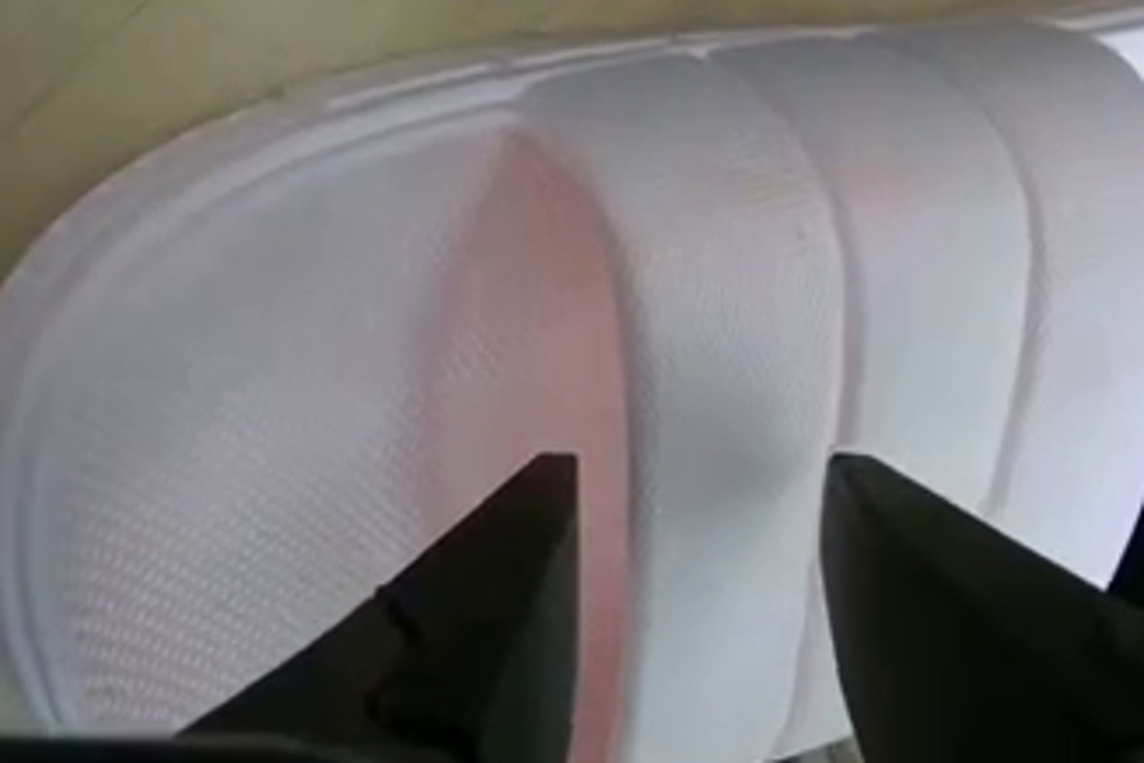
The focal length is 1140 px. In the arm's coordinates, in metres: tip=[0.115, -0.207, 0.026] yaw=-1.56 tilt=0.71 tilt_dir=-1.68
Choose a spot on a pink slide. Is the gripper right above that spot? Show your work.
Pink slide: pixel (729, 253)
Going straight down, the gripper lands at: (647, 487)
Error right in the image ≈ 0.012 m
Error up in the image ≈ 0.022 m
Image right, in the arm's axes = (cos(yaw), sin(yaw)) = (cos(-1.56), sin(-1.56)) = (0.011, -1.000)
Image up, in the arm's axes = (-sin(yaw), cos(yaw)) = (1.000, 0.011)
Move = error right × image right + error up × image up = 0.012 × (0.011, -1.000) + 0.022 × (1.000, 0.011) = (0.022, -0.012) m
New position = tip + move = (0.115, -0.207) + (0.022, -0.012) = (0.137, -0.219) m
Distance to move = √(0.022² + (-0.012)²) = 0.025 m
Lined up (within 0.02 m)? 0.025 ≥ 0.02, so no
